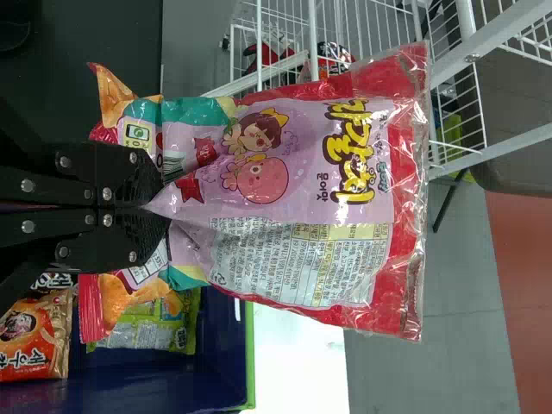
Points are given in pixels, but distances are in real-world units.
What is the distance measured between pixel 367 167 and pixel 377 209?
2.2cm

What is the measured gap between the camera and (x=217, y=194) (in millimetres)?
166

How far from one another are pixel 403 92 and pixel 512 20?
0.142 m

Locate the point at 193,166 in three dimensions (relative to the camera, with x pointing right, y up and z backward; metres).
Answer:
(-0.048, 0.022, -0.189)

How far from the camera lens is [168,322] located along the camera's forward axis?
348mm

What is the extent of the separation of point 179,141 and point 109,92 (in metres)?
0.047

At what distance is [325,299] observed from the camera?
19.2 centimetres

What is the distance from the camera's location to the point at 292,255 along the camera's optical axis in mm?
173

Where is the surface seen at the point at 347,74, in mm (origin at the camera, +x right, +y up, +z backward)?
(41, 80, -208)

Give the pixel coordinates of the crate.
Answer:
[207, 380]

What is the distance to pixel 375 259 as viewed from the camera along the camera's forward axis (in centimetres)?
18.4

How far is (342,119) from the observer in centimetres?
17.3

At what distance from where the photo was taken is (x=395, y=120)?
18.3 centimetres

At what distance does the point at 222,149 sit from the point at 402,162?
98 millimetres

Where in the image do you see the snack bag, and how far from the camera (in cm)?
(285, 198), 16.3 cm

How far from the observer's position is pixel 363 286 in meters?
0.191
